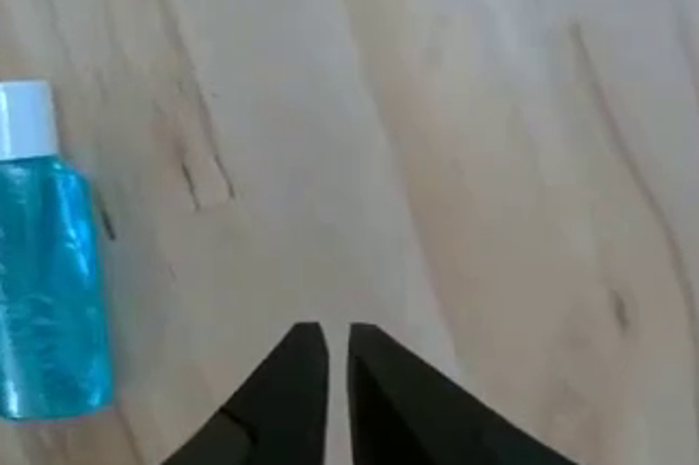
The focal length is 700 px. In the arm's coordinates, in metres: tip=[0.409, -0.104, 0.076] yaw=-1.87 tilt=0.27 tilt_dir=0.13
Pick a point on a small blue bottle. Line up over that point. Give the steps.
Small blue bottle: at (31, 230)
Where the gripper would land: (343, 265)
Gap right in the image: about -0.081 m
Gap up in the image: about 0.011 m
Image right, in the arm's axes = (cos(yaw), sin(yaw)) = (cos(-1.87), sin(-1.87)) = (-0.295, -0.956)
Image up, in the arm's axes = (-sin(yaw), cos(yaw)) = (0.956, -0.295)
Move = gap right * image right + gap up * image up = -0.081 * (-0.295, -0.956) + 0.011 * (0.956, -0.295) = (0.034, 0.074) m
Goal = tip + move = (0.409, -0.104) + (0.034, 0.074) = (0.443, -0.030) m
Length of the move = sqrt(0.034^2 + 0.074^2) = 0.081 m
Lined up before the move (within 0.02 m)? 0.081 >= 0.02, so no
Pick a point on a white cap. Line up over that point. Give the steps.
White cap: at (11, 117)
Where the gripper would land: (343, 265)
Gap right in the image: about -0.084 m
Gap up in the image: about 0.040 m
Image right, in the arm's axes = (cos(yaw), sin(yaw)) = (cos(-1.87), sin(-1.87)) = (-0.295, -0.956)
Image up, in the arm's axes = (-sin(yaw), cos(yaw)) = (0.956, -0.295)
Move = gap right * image right + gap up * image up = -0.084 * (-0.295, -0.956) + 0.040 * (0.956, -0.295) = (0.063, 0.069) m
Goal = tip + move = (0.409, -0.104) + (0.063, 0.069) = (0.472, -0.035) m
Length of the move = sqrt(0.063^2 + 0.069^2) = 0.093 m
Lined up before the move (within 0.02 m)? 0.093 >= 0.02, so no
